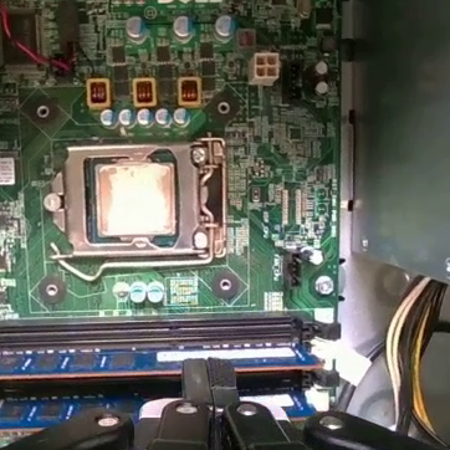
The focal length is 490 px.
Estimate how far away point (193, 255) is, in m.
0.211
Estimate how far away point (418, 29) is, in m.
0.163
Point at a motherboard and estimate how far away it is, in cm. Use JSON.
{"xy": [85, 137], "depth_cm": 20.5}
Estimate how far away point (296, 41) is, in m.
0.203
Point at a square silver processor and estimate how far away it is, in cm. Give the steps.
Position in the image: (134, 206)
Edges: (97, 198), (174, 198)
Apparent size = 174 - 97 = 77 px
Actual size ≈ 3.2 cm
Depth = focal length × actual size / apparent size = 490 × 3.2 / 77 = 20.4 cm
